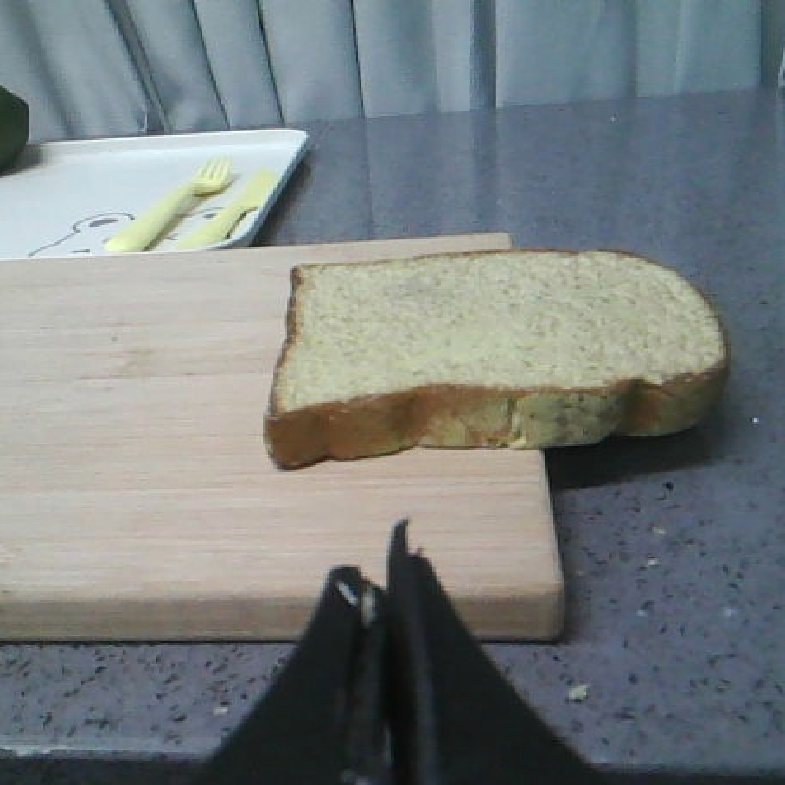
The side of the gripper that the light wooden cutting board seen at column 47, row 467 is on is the left.
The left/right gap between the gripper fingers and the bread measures 3 cm right.
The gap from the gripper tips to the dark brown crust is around 13 cm.
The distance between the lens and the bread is 27 cm.
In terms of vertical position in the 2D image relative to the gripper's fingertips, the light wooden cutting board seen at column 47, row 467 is further up.
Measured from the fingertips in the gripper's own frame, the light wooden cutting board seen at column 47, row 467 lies 10 cm left, 4 cm down and 14 cm forward.
